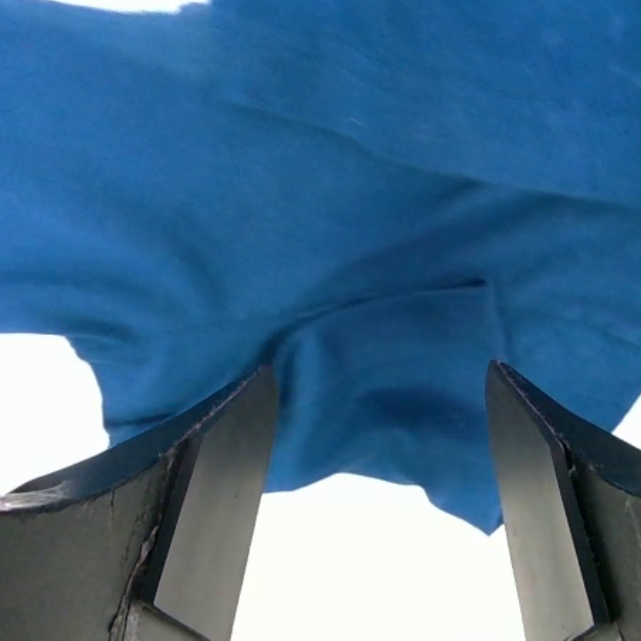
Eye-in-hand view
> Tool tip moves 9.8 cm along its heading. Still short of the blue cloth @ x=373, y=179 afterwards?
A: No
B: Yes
A
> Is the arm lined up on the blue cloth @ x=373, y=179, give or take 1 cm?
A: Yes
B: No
B
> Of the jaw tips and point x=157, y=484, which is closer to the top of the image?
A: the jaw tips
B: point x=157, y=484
A
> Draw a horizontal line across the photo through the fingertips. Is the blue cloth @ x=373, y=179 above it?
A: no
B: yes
B
